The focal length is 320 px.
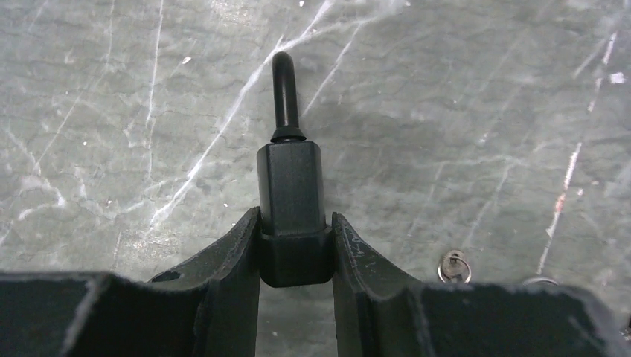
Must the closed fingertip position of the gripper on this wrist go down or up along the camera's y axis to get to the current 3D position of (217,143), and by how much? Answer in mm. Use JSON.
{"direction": "up", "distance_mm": 36}

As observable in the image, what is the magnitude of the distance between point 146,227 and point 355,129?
115mm

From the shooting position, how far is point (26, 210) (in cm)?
15.6

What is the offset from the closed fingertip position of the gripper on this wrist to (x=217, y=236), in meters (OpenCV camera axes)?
(-0.042, 0.010, 0.011)

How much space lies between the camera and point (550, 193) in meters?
0.16

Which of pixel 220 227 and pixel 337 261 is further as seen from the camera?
pixel 220 227

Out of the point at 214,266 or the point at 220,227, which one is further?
the point at 220,227

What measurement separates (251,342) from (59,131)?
5.41 inches

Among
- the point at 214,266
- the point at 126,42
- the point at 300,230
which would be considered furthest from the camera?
the point at 126,42

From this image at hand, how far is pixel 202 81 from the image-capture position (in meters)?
0.16

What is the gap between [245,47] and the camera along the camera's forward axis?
0.511 feet

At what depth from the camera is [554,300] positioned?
0.107 ft

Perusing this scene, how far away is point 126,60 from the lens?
0.506 feet

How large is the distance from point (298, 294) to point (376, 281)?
3.89 inches

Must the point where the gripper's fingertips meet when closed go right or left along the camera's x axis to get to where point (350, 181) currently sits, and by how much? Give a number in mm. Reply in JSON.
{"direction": "right", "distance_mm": 24}

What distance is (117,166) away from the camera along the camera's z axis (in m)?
0.16

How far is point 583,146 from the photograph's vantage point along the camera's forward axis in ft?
0.54

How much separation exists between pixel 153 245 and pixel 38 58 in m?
0.10

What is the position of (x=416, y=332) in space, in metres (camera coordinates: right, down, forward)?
(0.013, 0.020, 0.041)

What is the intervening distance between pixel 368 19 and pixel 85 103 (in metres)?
0.14

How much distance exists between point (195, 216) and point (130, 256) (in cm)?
3.8

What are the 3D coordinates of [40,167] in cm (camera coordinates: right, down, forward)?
(-13.4, -0.6, 15.6)

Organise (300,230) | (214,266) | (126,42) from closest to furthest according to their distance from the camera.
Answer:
(214,266) < (300,230) < (126,42)

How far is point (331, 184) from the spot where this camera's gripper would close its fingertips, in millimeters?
24

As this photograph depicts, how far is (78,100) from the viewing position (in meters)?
0.15

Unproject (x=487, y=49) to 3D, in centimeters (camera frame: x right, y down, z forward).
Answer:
(8.6, -6.6, 15.9)

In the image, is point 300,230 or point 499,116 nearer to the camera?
point 300,230
